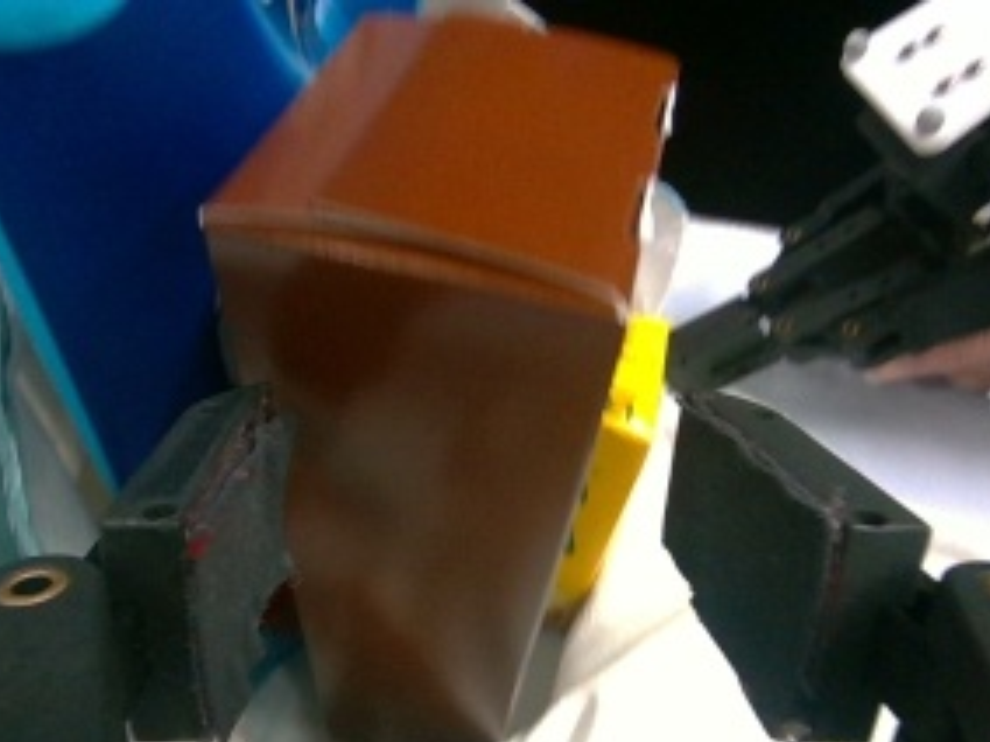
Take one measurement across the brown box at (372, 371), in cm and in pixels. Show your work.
True span ≈ 5.3 cm
Opposite edges: (227, 342), (597, 417)
Span in the image = sqrt((597 - 227)^2 + (417 - 342)^2) = 378 px
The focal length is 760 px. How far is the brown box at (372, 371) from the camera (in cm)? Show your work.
Distance from the camera = focal length * true span / span in the image = 760 * 5.3 / 378 = 10.7 cm
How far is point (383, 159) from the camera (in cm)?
10.7
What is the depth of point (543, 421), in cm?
10.8
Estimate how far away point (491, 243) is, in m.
0.095
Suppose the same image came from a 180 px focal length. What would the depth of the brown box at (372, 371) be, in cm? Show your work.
Distance from the camera = focal length * true span / span in the image = 180 * 5.3 / 378 = 2.5 cm
